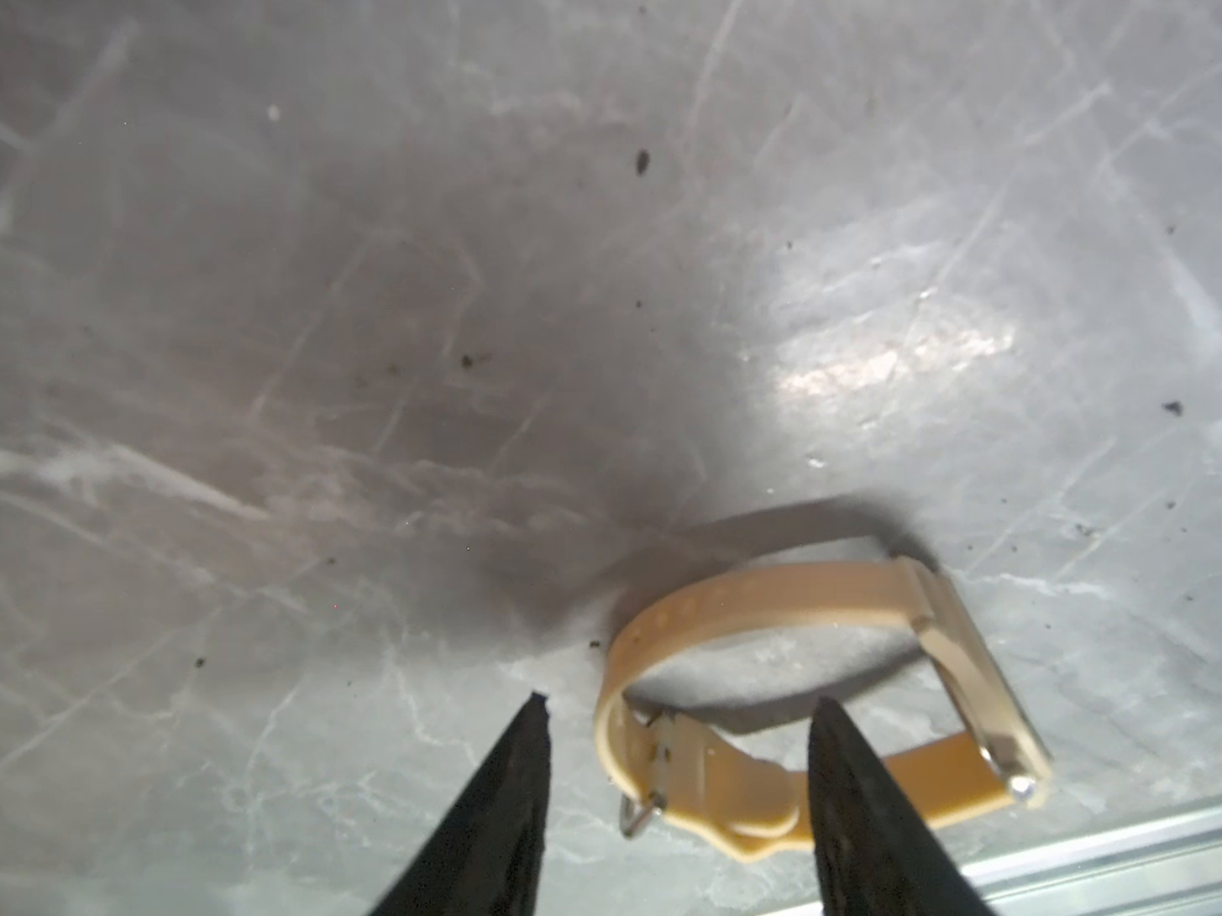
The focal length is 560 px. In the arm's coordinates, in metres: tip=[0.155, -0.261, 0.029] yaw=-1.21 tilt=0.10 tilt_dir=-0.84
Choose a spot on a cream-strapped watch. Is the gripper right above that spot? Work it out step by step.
Cream-strapped watch: pixel (682, 773)
Where the gripper would land: (677, 646)
Error right in the picture ≈ 0.000 m
Error up in the picture ≈ -0.022 m
Picture right, in the arm's axes = (cos(yaw), sin(yaw)) = (cos(-1.21), sin(-1.21)) = (0.353, -0.936)
Picture up, in the arm's axes = (-sin(yaw), cos(yaw)) = (0.936, 0.353)
Move = error right · picture right + error up · picture up = 0.000 · (0.353, -0.936) + (-0.022) · (0.936, 0.353) = (-0.021, -0.008) m
Goal = tip + move = (0.155, -0.261) + (-0.021, -0.008) = (0.134, -0.269) m
Distance to move = √((-0.021)² + (-0.008)²) = 0.022 m
Lined up (within 0.02 m)? 0.022 ≥ 0.02, so no
